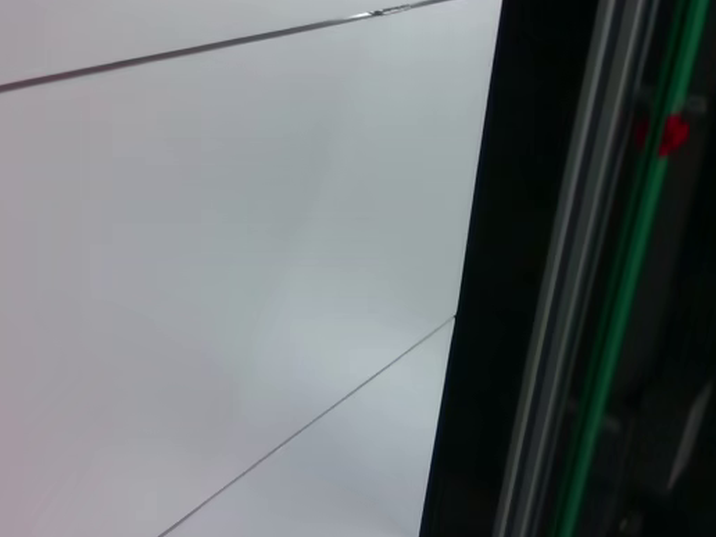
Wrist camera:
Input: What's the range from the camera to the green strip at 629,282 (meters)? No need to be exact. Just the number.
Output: 2.21
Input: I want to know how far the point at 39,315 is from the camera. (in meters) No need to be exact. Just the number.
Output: 0.52
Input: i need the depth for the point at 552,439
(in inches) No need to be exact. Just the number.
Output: 97
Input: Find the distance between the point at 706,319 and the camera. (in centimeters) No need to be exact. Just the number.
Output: 240
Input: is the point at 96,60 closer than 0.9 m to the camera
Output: Yes
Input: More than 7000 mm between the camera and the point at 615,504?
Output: No
